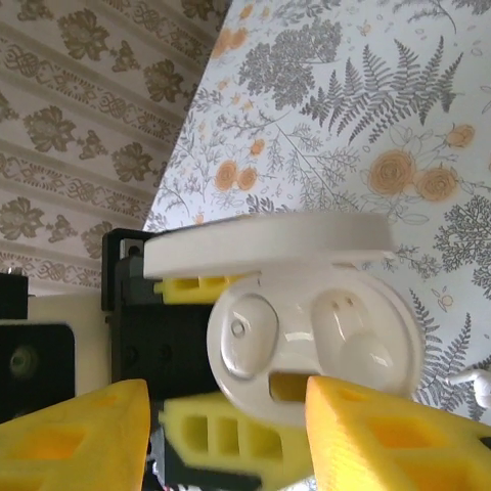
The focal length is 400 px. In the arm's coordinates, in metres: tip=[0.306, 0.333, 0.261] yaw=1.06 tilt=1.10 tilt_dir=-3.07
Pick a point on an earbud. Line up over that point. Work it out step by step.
Earbud: at (487, 384)
Spot straight below the gripper: (278, 398)
Gap right in the picture ≈ -0.006 m (as if seen from straight overhead; perspective puts the point's pixel right of the landing spot)
Gap up in the picture ≈ 0.010 m
Picture right, in the arm's axes = (cos(yaw), sin(yaw)) = (cos(1.06), sin(1.06)) = (0.489, 0.872)
Picture up, in the arm's axes = (-sin(yaw), cos(yaw)) = (-0.872, 0.489)
Move = gap right × picture right + gap up × picture up = -0.006 × (0.489, 0.872) + 0.010 × (-0.872, 0.489) = (-0.012, 0.000) m
Goal = tip + move = (0.306, 0.333) + (-0.012, 0.000) = (0.294, 0.333) m
Distance to move = √((-0.012)² + 0.000²) = 0.012 m
Lined up before moving (within 0.02 m)? 0.012 < 0.02, so yes
